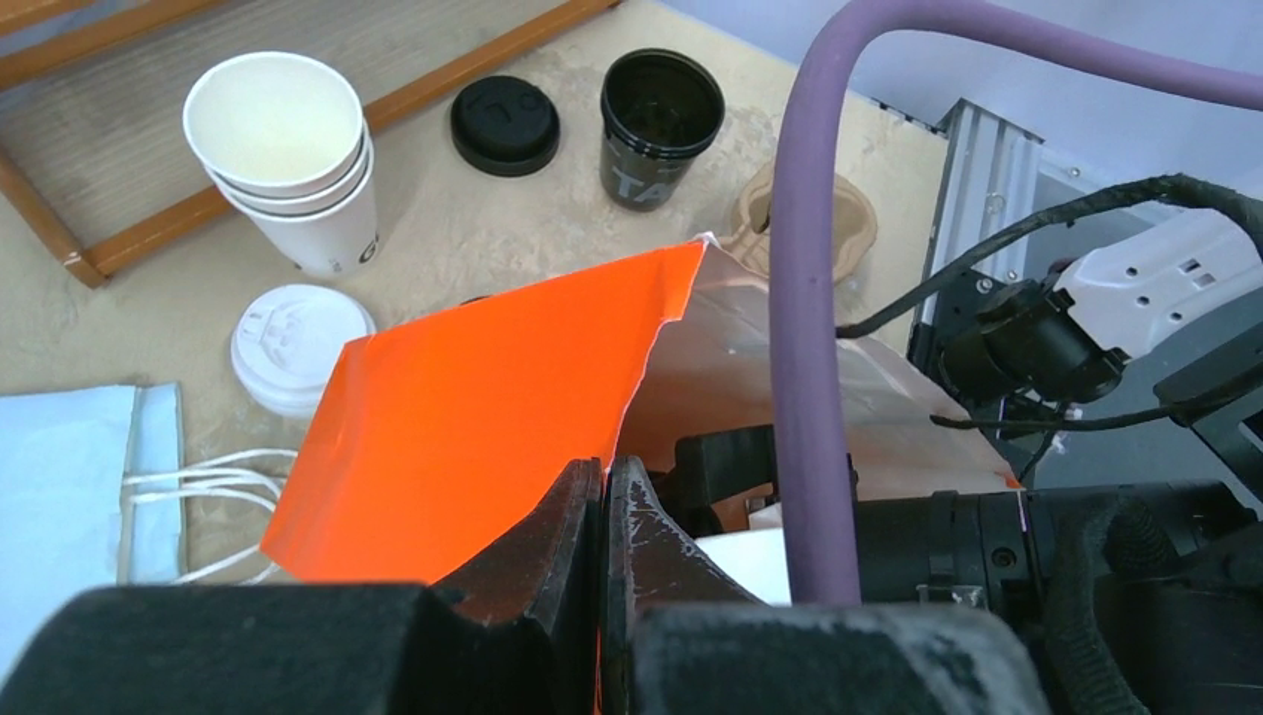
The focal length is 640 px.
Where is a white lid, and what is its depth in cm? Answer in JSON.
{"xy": [295, 328], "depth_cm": 42.1}
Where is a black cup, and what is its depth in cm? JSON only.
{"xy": [660, 93], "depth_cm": 48.1}
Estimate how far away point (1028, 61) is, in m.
0.598
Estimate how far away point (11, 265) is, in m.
0.422
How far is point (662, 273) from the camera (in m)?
0.156
